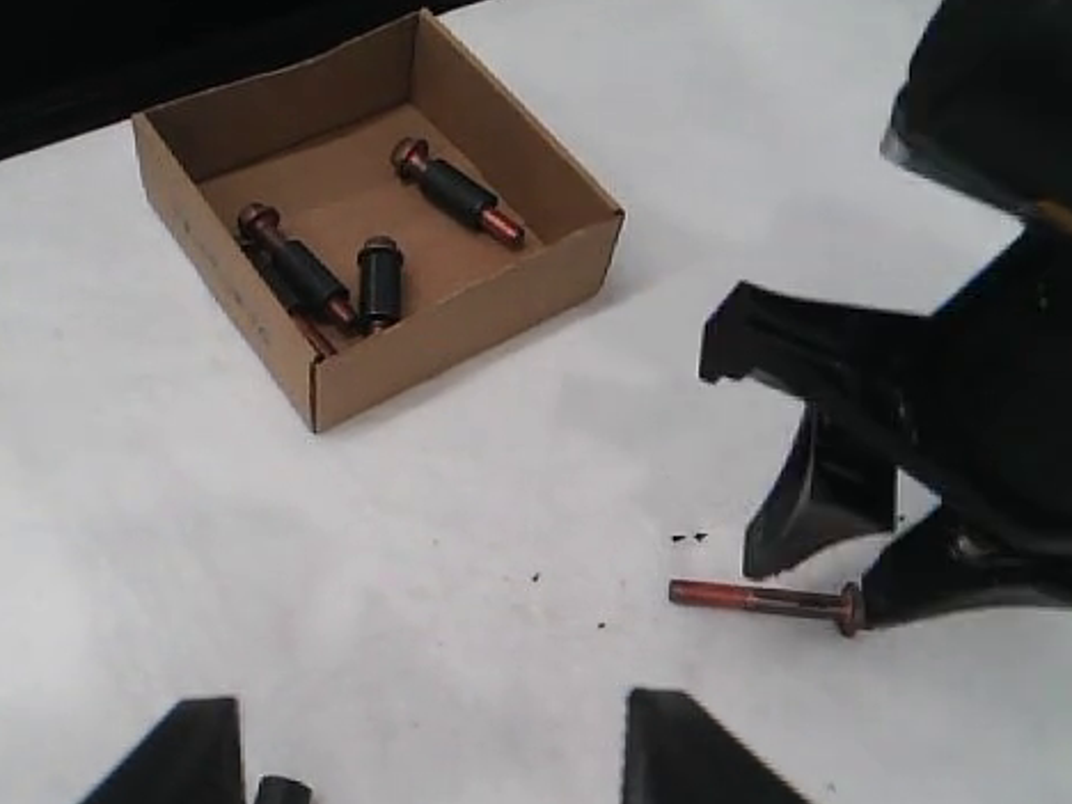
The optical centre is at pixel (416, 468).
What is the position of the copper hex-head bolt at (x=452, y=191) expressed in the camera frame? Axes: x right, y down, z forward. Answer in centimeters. (1.6, -12.5, 50.6)
